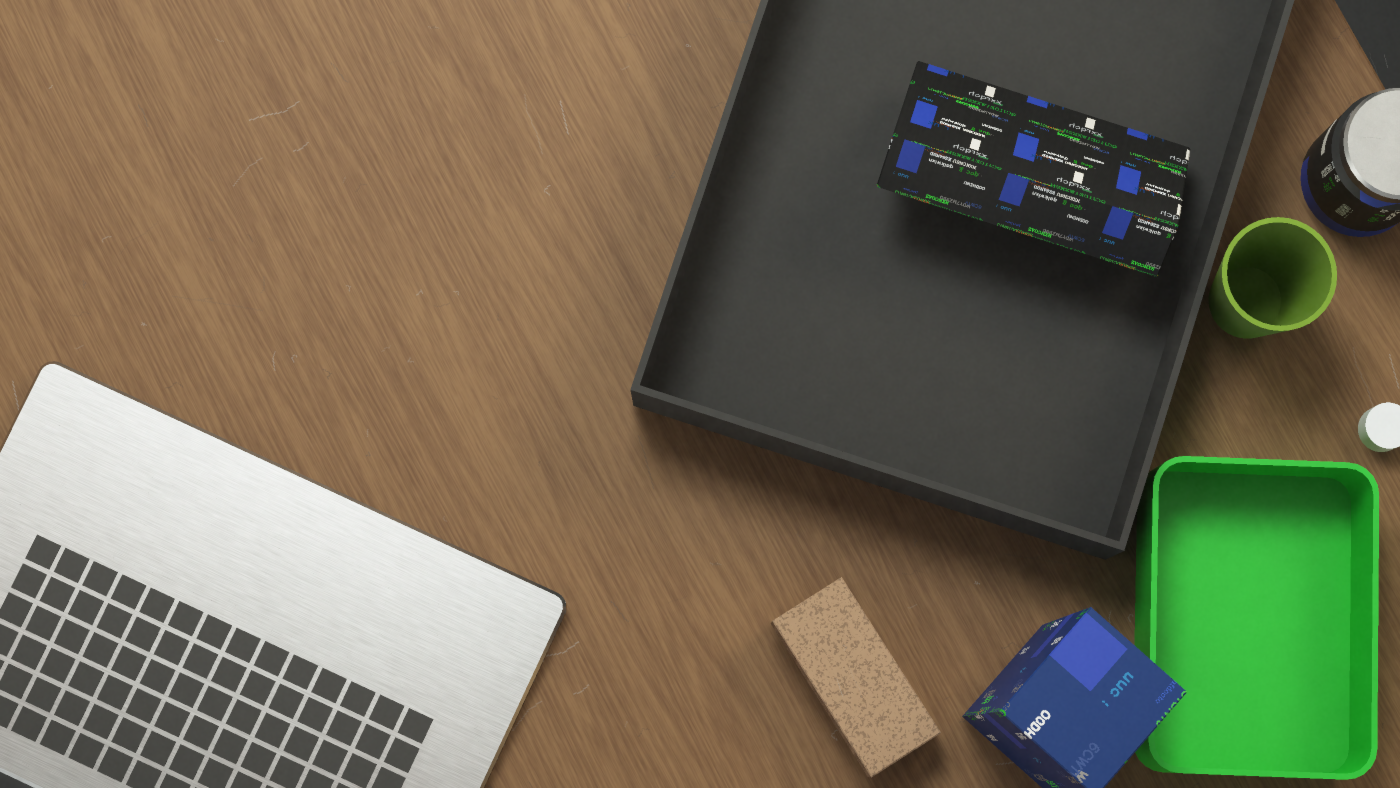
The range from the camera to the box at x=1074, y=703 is 1.45 metres.
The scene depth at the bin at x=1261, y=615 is 1.66 metres.
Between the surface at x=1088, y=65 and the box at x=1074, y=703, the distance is 0.45 metres.
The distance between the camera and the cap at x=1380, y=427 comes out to 1.66 metres.
